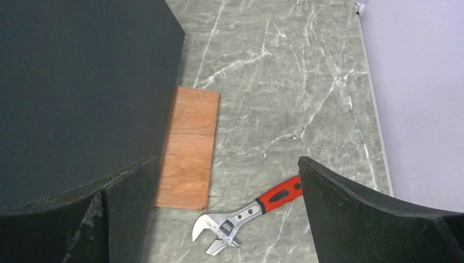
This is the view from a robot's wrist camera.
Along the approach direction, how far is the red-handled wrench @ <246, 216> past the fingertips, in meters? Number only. 0.068
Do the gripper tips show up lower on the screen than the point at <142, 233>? no
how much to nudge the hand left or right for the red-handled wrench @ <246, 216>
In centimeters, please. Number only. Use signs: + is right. 2.3
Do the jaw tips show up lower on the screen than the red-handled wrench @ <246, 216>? no
